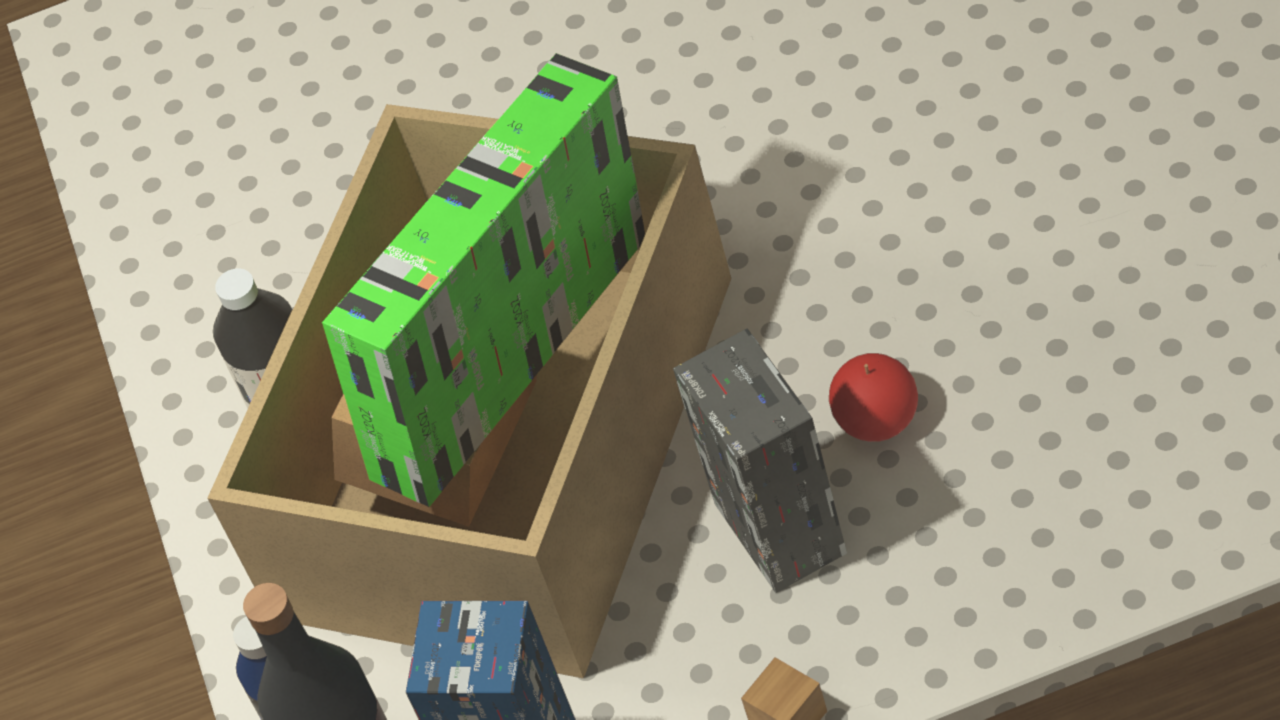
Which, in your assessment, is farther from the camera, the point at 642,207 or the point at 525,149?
the point at 642,207

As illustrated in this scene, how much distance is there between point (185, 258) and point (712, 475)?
0.564m

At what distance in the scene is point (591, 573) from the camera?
243.4 centimetres

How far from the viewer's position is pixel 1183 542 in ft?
7.952

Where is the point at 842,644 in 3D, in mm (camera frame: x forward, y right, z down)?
(2427, 150, 210)

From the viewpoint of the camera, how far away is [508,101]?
9.211 feet

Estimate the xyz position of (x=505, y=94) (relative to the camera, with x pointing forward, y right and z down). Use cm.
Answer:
(281.3, -11.5, -22.7)

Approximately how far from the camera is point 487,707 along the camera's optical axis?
2250 millimetres

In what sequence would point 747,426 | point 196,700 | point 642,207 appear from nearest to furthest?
point 747,426
point 642,207
point 196,700

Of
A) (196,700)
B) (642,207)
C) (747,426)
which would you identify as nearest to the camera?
(747,426)

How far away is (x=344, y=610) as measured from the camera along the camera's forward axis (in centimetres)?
248.4

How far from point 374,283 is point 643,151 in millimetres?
315

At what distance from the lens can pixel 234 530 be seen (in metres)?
2.432

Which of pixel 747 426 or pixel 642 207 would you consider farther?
pixel 642 207

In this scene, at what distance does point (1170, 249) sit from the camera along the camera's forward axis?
2.584 m

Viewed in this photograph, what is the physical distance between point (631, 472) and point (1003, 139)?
17.60 inches

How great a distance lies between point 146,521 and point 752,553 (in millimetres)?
1274

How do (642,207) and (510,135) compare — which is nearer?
(510,135)

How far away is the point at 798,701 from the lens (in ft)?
7.737

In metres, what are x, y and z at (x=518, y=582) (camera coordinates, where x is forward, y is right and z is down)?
(2.358, -0.087, 0.160)

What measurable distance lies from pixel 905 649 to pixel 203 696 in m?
1.216

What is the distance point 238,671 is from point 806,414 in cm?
45.4

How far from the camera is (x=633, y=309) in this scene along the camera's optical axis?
2.437 meters
